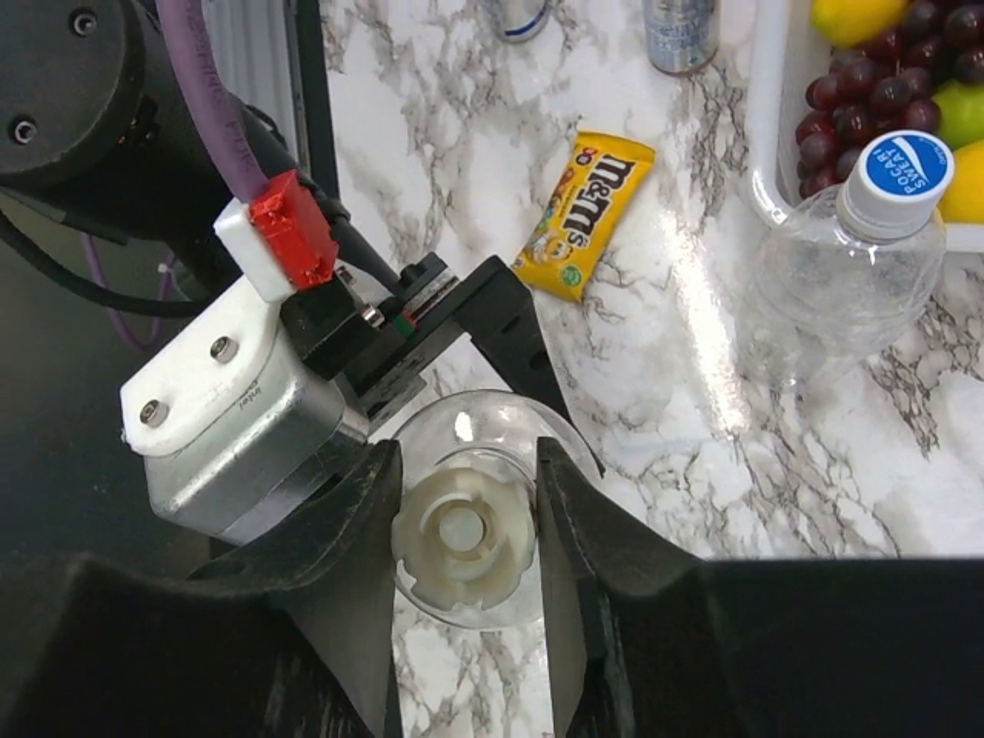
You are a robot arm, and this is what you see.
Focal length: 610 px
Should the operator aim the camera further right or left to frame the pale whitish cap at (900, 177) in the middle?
right
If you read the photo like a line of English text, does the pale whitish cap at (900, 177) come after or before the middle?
after
